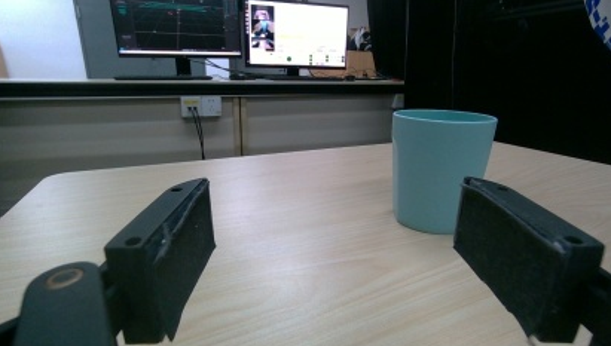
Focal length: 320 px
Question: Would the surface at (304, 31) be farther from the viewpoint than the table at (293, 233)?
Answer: Yes.

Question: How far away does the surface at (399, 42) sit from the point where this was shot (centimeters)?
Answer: Around 172.8 cm.

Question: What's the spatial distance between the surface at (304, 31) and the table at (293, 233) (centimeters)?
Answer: Around 167.7 cm.

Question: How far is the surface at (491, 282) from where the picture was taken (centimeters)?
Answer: Around 8.4 cm.

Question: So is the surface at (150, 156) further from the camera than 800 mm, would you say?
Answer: Yes.

